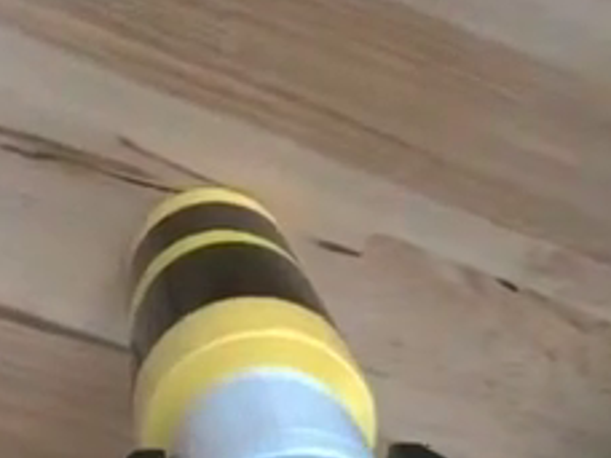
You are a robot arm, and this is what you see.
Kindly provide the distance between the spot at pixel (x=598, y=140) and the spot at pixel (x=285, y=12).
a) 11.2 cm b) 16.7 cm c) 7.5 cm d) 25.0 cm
c) 7.5 cm
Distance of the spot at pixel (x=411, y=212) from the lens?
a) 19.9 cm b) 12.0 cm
a) 19.9 cm
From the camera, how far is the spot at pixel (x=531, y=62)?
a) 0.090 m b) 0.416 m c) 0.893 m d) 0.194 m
d) 0.194 m
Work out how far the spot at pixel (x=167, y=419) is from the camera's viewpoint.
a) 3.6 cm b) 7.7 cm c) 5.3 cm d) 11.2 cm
d) 11.2 cm
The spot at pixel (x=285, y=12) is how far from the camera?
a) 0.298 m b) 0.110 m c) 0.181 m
c) 0.181 m
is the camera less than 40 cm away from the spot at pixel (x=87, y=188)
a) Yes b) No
a) Yes
